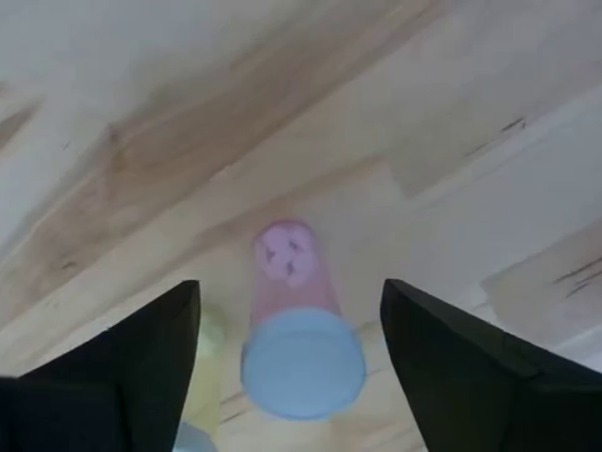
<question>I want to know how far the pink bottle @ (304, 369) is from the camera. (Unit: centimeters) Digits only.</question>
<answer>8.2</answer>
